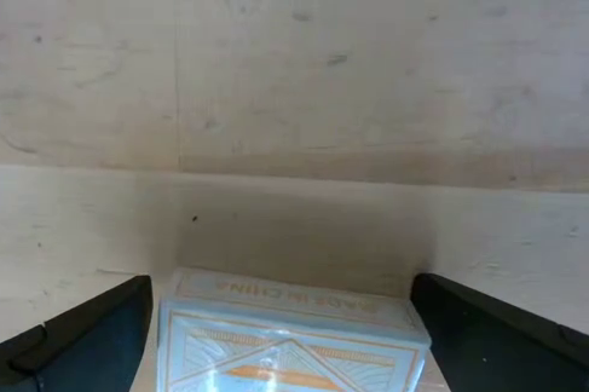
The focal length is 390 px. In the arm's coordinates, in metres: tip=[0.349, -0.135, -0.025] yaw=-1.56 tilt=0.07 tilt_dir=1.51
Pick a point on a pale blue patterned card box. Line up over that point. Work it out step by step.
Pale blue patterned card box: pixel (293, 368)
Spot straight below the gripper: (290, 289)
Error right in the picture: about 0.000 m
Error up in the picture: about -0.007 m
Picture right, in the arm's axes = (cos(yaw), sin(yaw)) = (cos(-1.56), sin(-1.56)) = (0.011, -1.000)
Picture up, in the arm's axes = (-sin(yaw), cos(yaw)) = (1.000, 0.011)
Move = error right * picture right + error up * picture up = 0.000 * (0.011, -1.000) + (-0.007) * (1.000, 0.011) = (-0.007, 0.000) m
New position = tip + move = (0.349, -0.135) + (-0.007, 0.000) = (0.342, -0.135) m
Length of the move = sqrt((-0.007)^2 + 0.000^2) = 0.007 m
Lined up before moving (within 0.02 m)? 0.007 < 0.02, so yes
